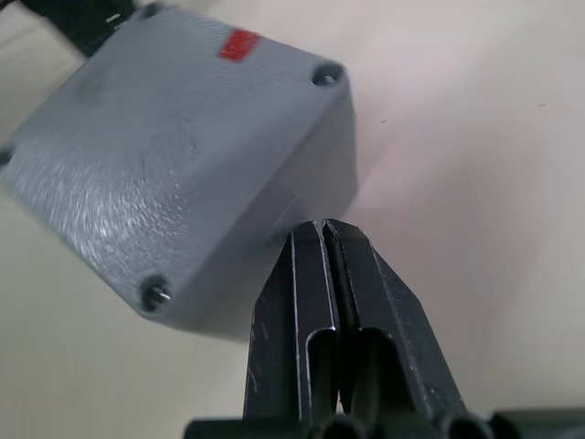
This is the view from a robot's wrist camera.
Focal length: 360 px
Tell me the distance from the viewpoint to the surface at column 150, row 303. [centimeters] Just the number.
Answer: 7.0
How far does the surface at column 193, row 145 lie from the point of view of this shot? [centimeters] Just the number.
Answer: 8.3
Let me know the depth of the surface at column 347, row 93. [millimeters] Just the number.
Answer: 82
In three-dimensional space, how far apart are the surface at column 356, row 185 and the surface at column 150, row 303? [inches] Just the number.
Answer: 2.9
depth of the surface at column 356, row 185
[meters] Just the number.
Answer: 0.118
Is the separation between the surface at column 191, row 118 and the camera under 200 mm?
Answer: yes
